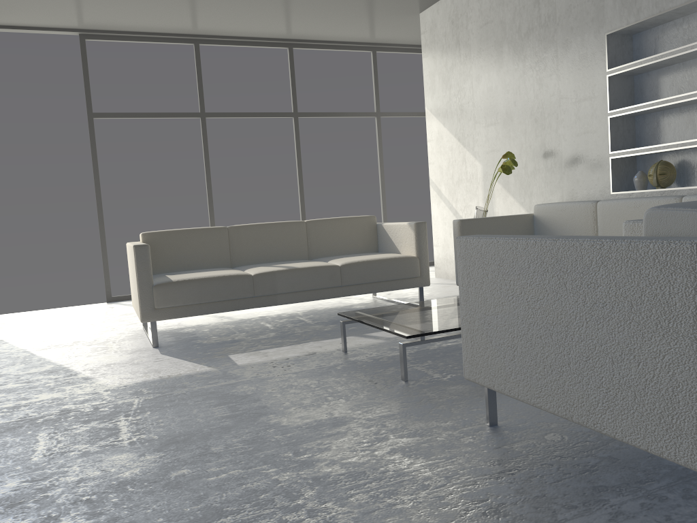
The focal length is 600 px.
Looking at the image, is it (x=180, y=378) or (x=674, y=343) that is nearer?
(x=674, y=343)

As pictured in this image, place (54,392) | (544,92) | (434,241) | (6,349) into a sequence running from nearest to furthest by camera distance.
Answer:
(54,392) → (6,349) → (544,92) → (434,241)

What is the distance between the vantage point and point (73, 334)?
4.06 meters

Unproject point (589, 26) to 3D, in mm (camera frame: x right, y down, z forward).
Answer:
(1530, -1487, 3828)

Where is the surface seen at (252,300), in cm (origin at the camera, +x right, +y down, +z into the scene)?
(-58, 24, 364)

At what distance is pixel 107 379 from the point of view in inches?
110

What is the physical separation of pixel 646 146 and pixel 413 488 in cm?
285

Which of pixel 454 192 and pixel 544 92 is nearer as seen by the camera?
pixel 544 92

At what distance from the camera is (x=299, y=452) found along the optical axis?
177cm

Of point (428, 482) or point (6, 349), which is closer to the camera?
point (428, 482)

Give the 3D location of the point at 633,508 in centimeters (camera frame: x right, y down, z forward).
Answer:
(62, 54, 132)

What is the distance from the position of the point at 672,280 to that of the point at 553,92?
3.36 m

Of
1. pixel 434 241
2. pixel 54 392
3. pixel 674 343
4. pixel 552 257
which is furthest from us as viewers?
pixel 434 241

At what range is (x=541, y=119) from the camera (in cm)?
431

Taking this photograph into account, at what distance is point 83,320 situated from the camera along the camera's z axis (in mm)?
4688

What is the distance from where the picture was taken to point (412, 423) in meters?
1.94

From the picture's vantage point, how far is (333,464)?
1664 millimetres

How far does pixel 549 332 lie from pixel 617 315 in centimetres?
22

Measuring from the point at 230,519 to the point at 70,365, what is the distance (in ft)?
6.88

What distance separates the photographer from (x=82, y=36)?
216 inches

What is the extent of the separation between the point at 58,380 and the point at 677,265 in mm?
2670

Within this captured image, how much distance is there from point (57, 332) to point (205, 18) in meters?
3.01

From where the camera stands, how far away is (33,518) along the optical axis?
147 centimetres
